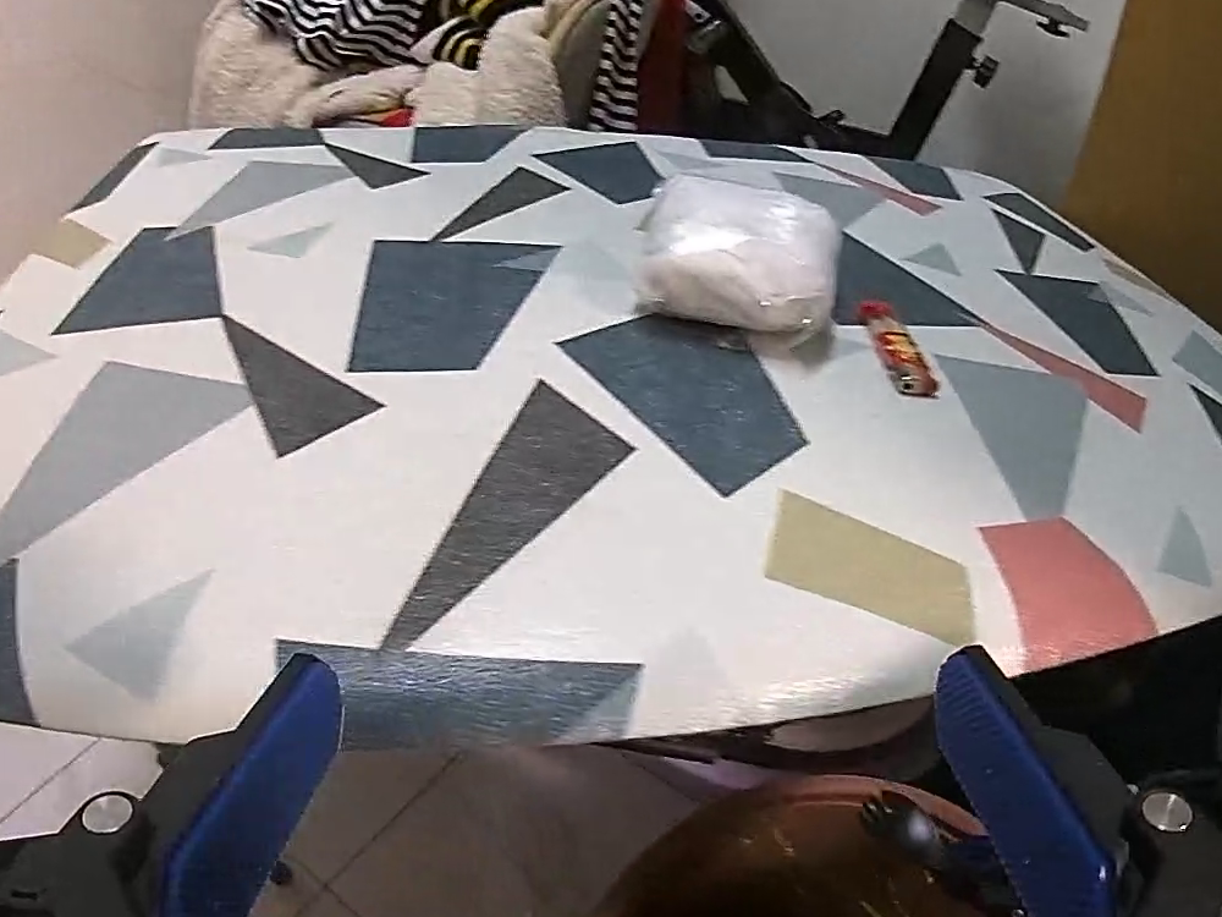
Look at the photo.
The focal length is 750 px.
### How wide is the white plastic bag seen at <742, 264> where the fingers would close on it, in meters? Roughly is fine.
Maybe 0.11 m.

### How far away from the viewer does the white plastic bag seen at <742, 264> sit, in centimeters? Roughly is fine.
I'd estimate 37 cm.

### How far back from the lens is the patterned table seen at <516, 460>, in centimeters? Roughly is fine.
Its depth is about 30 cm.

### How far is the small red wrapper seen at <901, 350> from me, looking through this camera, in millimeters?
Its depth is about 389 mm.

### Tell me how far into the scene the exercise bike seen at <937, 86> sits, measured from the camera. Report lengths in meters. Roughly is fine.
Roughly 1.03 m.

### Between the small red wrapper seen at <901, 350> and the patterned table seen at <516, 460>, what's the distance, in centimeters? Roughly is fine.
It comes to 22 cm.

